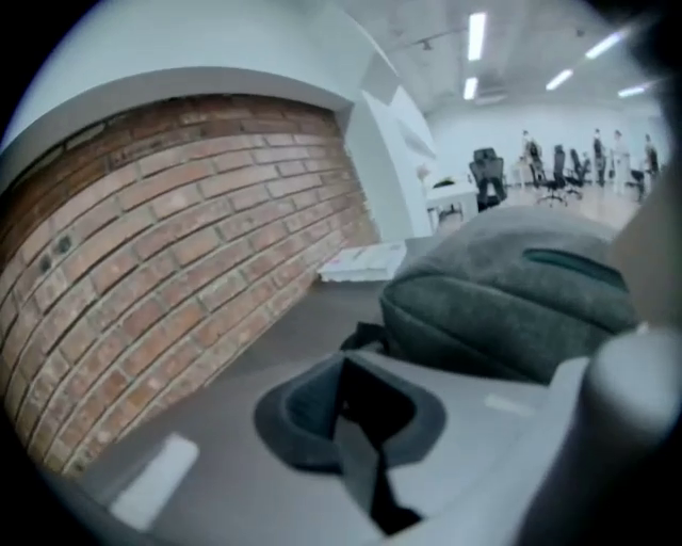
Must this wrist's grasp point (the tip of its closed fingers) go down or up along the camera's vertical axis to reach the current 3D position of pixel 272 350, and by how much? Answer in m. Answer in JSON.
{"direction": "down", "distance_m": 0.117}

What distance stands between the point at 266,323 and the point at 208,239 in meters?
0.260

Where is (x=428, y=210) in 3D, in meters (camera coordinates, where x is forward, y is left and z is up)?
(1.305, -0.792, 0.577)

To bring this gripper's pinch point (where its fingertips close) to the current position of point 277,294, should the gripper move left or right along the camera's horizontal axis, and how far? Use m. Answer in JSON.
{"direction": "left", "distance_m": 0.190}

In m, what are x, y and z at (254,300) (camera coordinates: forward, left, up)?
(0.383, 0.228, -0.069)

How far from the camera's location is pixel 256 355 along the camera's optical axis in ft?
1.045

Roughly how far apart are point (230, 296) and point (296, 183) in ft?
1.319

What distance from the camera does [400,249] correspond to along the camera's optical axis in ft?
1.466

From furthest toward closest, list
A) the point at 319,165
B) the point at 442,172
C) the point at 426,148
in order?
the point at 442,172 > the point at 426,148 > the point at 319,165

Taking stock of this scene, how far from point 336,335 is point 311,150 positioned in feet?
2.132

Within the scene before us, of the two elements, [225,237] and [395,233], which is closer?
[225,237]

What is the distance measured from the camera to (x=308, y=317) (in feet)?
1.267

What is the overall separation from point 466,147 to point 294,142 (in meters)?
4.464

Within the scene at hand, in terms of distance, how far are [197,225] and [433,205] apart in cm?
146.4

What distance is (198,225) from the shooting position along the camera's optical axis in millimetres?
284

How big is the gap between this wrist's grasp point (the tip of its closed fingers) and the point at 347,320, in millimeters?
217

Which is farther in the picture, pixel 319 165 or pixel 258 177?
pixel 319 165

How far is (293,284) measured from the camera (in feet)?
1.557

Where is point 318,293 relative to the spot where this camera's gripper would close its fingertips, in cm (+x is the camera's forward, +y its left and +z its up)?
(36.4, 8.0, -0.7)

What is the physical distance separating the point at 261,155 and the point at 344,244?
0.438 meters

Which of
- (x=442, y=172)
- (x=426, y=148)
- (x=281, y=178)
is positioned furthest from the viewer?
(x=442, y=172)

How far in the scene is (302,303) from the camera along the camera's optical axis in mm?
458

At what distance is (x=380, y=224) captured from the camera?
84.7 centimetres

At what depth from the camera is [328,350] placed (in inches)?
10.58

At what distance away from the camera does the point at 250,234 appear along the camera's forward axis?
381 mm

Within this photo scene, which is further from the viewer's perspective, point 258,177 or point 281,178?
point 281,178

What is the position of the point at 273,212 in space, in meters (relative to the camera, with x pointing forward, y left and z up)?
(0.427, 0.198, 0.176)
